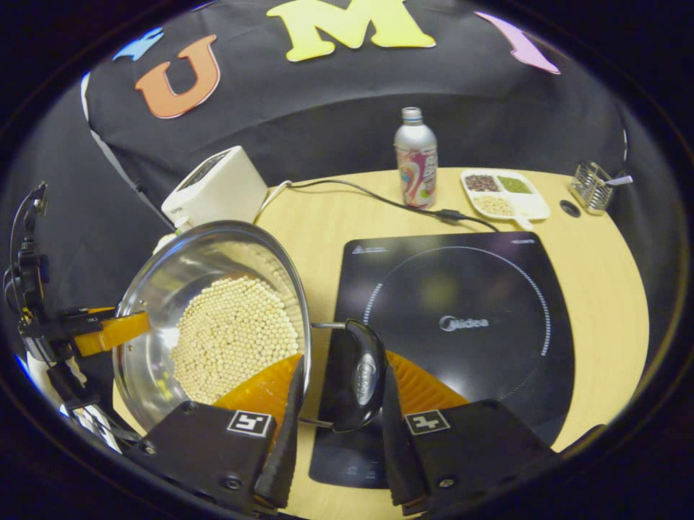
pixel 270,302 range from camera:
22.2cm
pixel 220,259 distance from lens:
23.5cm
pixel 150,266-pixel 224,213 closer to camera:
pixel 150,266
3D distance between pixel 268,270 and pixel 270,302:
3.8cm
